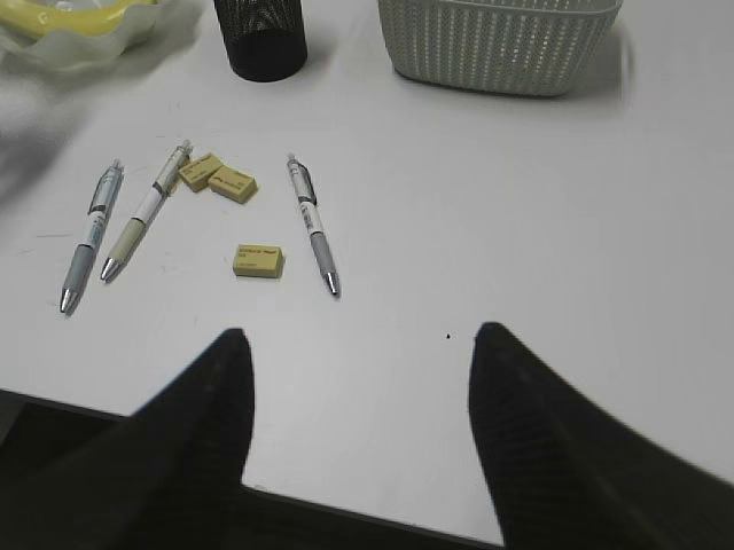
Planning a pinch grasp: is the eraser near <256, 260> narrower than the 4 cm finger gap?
Yes
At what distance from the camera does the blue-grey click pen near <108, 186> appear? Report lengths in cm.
Approximately 43.6 cm
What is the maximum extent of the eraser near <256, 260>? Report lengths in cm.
Approximately 3.3 cm
